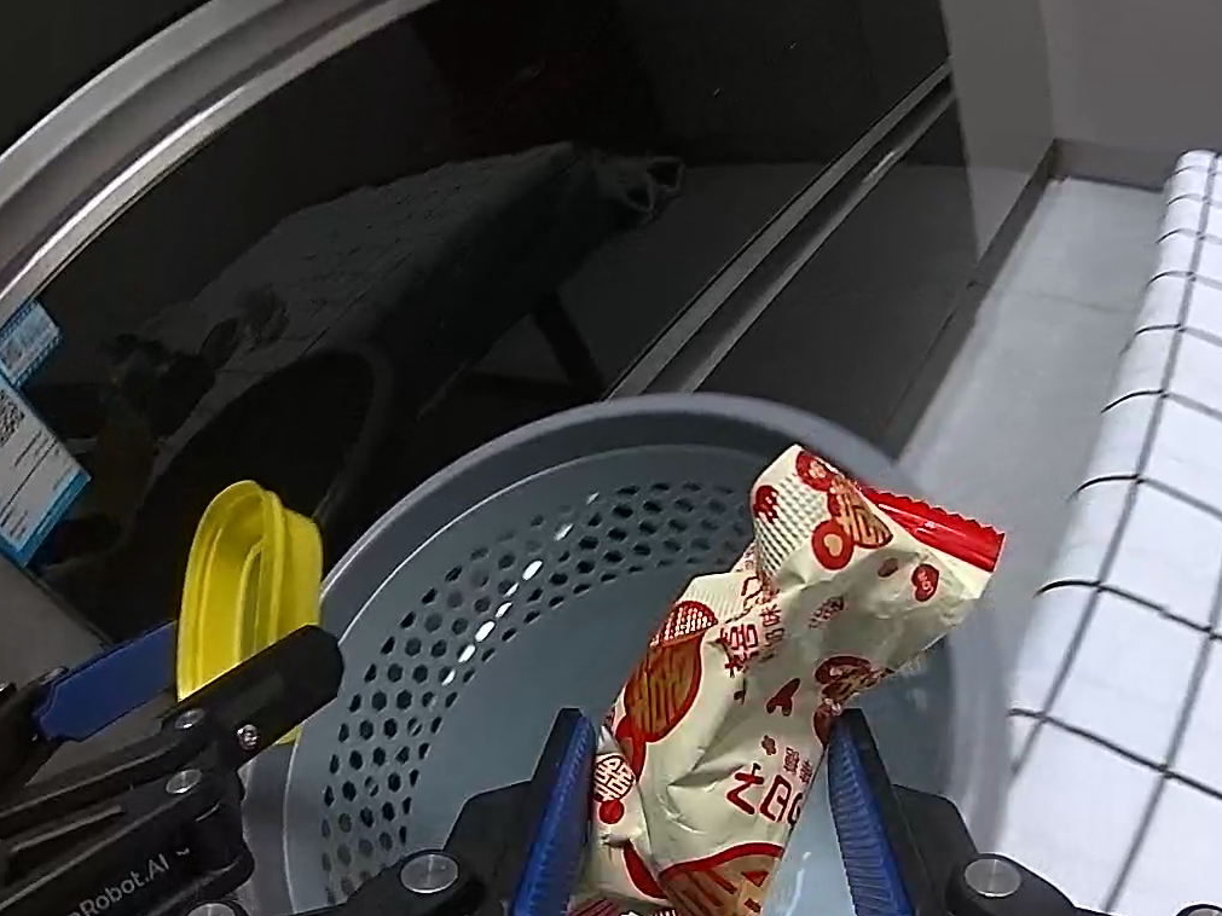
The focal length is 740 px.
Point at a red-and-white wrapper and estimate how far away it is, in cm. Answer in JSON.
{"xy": [849, 577], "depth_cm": 10.0}
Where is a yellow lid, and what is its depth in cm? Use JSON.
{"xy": [271, 604], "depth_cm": 15.1}
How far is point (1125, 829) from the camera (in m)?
0.161
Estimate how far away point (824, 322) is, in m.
0.601
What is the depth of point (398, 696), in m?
0.314
